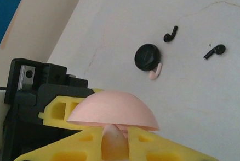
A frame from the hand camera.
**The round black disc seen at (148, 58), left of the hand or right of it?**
Right

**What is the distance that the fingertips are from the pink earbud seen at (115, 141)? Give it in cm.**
0.5 cm

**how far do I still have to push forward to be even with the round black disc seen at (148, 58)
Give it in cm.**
26.2 cm

